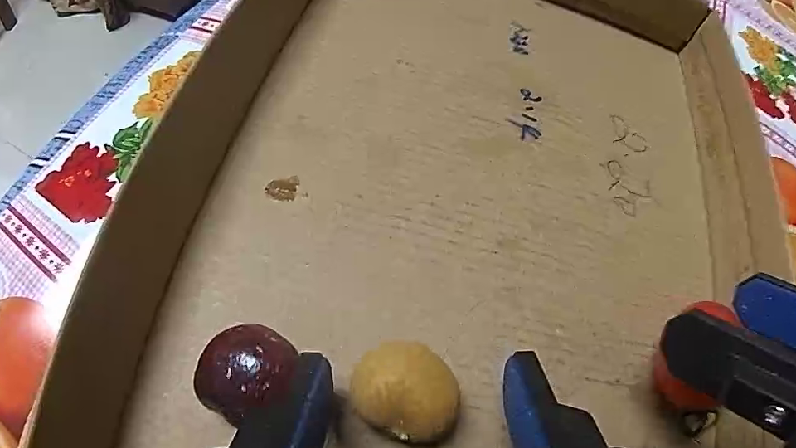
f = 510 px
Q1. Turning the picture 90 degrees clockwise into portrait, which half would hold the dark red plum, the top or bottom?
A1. top

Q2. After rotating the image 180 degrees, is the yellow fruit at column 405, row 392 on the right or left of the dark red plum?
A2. left

